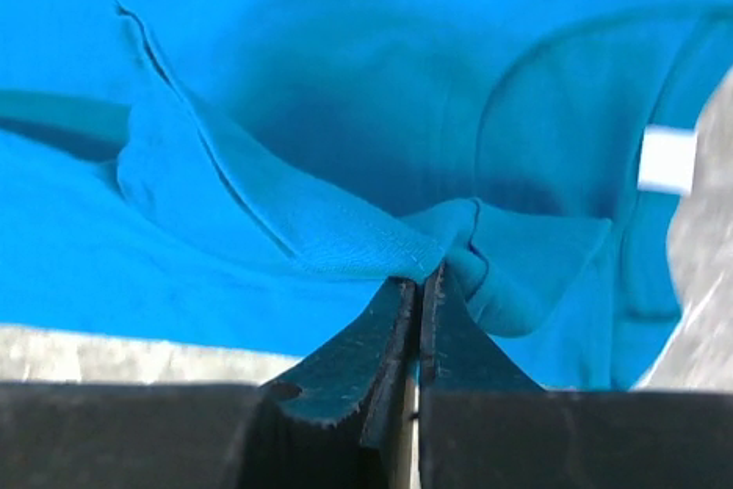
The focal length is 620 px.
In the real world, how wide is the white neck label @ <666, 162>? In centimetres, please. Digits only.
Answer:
2.4
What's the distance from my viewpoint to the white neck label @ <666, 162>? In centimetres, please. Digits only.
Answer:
28.2
